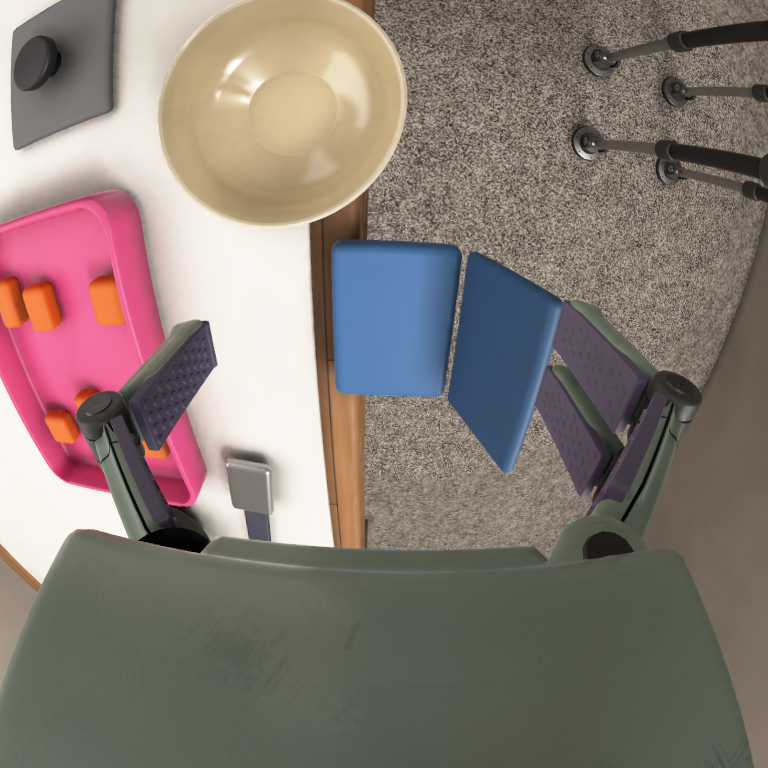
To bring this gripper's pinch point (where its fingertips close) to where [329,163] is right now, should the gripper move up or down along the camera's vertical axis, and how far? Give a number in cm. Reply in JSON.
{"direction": "up", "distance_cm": 14.3}

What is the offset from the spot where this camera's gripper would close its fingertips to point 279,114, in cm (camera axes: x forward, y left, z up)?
(9.4, 7.4, 18.2)

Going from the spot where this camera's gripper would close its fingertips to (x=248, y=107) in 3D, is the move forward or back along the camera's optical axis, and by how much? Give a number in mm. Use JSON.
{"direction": "forward", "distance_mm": 88}

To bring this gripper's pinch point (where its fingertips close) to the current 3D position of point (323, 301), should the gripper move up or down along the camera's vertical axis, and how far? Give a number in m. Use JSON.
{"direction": "up", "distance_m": 0.059}

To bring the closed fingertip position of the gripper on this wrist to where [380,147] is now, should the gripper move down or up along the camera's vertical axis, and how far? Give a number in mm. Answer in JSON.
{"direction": "up", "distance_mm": 135}

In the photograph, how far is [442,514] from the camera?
65.37 inches

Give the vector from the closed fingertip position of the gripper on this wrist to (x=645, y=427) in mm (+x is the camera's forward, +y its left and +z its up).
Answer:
(-66, -52, -21)

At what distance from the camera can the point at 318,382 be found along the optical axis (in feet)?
1.240

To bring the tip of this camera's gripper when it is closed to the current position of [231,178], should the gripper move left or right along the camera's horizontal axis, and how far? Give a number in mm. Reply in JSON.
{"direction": "left", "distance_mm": 109}

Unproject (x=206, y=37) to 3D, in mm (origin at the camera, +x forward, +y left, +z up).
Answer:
(153, 111, 217)

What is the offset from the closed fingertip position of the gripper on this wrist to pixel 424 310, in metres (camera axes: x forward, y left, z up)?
(0.169, -0.033, 0.045)

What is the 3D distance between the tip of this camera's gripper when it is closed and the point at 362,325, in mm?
181

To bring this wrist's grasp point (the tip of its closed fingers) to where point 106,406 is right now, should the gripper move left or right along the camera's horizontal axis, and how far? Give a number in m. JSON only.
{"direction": "left", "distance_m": 0.069}

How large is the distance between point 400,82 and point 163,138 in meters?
0.153

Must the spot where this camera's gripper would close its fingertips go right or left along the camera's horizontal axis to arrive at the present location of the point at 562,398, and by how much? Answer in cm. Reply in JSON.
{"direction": "right", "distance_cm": 6.1}

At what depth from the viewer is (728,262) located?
0.939m

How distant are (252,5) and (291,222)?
0.498 feet

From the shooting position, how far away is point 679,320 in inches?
42.70

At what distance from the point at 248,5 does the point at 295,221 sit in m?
0.152

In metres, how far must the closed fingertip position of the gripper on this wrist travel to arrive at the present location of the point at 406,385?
0.211
